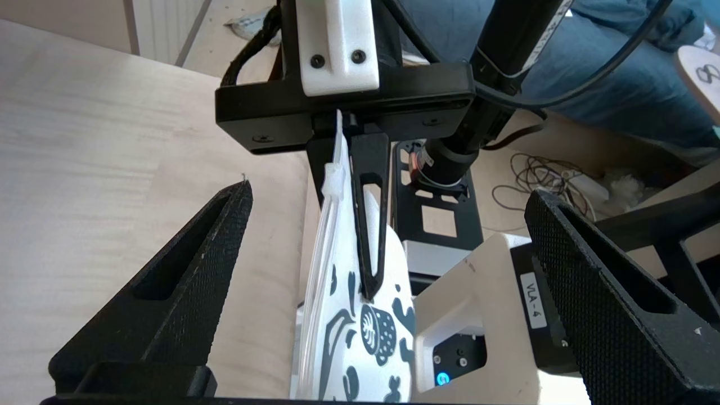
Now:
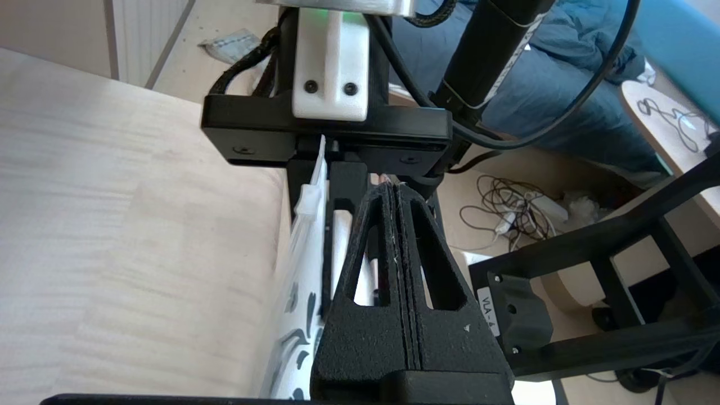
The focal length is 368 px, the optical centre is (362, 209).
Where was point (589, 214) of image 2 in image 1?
[632, 193]
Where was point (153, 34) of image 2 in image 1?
[179, 14]
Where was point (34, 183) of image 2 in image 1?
[56, 162]
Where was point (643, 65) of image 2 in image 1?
[701, 28]
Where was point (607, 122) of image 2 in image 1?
[658, 94]
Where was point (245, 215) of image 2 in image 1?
[269, 194]
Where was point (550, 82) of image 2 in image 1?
[593, 51]
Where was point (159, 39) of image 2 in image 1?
[185, 20]
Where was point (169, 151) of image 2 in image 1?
[190, 128]
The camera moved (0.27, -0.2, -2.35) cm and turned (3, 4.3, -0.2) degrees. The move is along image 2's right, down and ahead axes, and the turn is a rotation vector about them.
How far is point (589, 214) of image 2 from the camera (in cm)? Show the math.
In image 1: (632, 193)
Lens distortion: small
Corrected for the turn = (632, 193) rotated by (-3, -4.3, 0.2) degrees = (591, 213)
Parallax in x = 591 − 589 = 2 px, too small to triangulate
Depth ≈ 192.7 cm
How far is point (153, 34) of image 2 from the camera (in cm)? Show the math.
In image 1: (179, 14)
Lens distortion: small
Corrected for the turn = (179, 14) rotated by (-3, -4.3, 0.2) degrees = (149, 30)
Parallax in x = 149 − 153 = -4 px, too small to triangulate
Depth ≈ 123.8 cm
